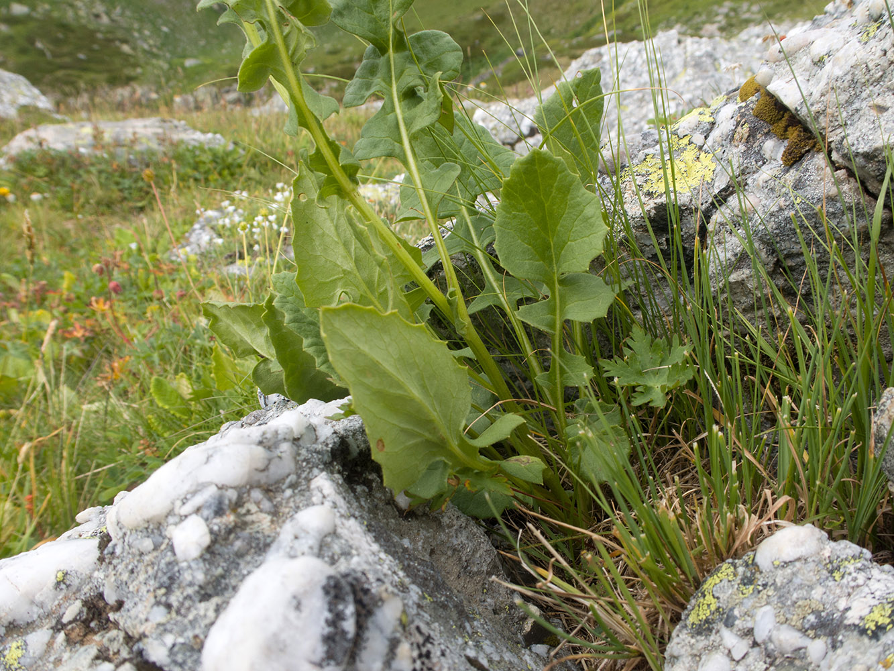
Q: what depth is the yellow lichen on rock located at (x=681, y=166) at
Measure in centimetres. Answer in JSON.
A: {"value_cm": 71.6}
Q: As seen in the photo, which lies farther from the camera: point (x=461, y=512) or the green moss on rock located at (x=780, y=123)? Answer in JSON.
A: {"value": "green moss on rock located at (x=780, y=123)"}
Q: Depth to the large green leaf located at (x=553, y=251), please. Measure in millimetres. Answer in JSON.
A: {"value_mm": 577}
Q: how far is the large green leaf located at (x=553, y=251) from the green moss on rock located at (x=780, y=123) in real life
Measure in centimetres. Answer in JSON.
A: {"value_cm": 27.1}
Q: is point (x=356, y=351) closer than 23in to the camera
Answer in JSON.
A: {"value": true}
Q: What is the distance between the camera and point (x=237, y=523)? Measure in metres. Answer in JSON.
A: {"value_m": 0.456}
